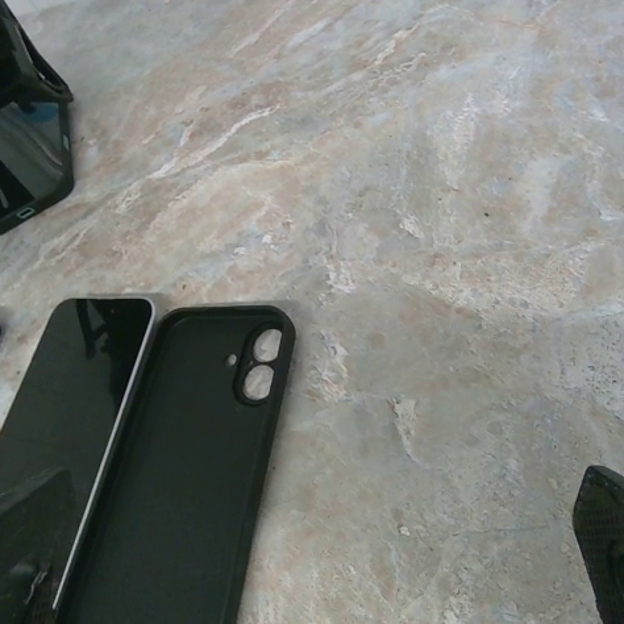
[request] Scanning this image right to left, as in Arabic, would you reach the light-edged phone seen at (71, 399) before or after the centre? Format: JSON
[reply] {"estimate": "after"}
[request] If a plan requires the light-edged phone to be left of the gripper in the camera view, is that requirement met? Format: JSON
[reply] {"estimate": "yes"}
